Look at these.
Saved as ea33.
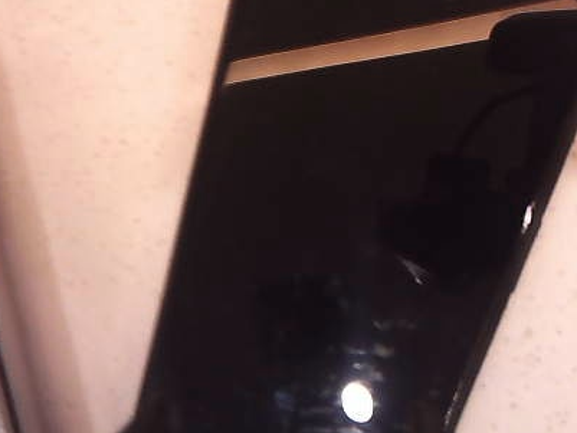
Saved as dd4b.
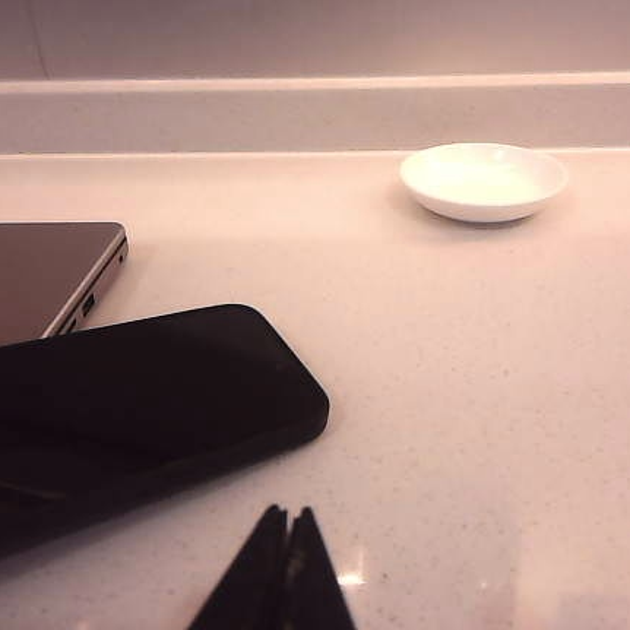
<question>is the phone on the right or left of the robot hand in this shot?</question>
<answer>Left.</answer>
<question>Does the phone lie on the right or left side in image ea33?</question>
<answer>Right.</answer>
